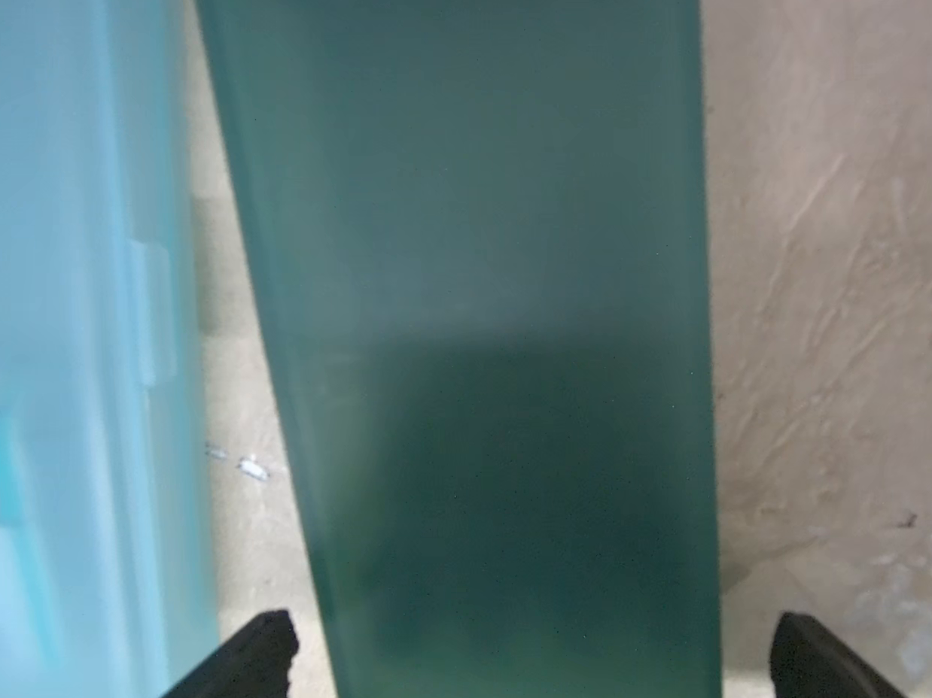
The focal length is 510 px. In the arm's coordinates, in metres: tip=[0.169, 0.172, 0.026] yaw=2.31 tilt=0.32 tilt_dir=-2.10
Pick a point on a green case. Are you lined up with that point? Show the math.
Green case: at (458, 79)
Where the gripper would land: (543, 599)
Error right in the image ≈ -0.016 m
Error up in the image ≈ 0.097 m
Image right, in the arm's axes = (cos(yaw), sin(yaw)) = (cos(2.31), sin(2.31)) = (-0.674, 0.739)
Image up, in the arm's axes = (-sin(yaw), cos(yaw)) = (-0.739, -0.674)
Move = error right * image right + error up * image up = -0.016 * (-0.674, 0.739) + 0.097 * (-0.739, -0.674) = (-0.061, -0.077) m
Goal = tip + move = (0.169, 0.172) + (-0.061, -0.077) = (0.108, 0.095) m
Length of the move = sqrt((-0.061)^2 + (-0.077)^2) = 0.098 m
Lined up (within 0.02 m)? 0.098 >= 0.02, so no
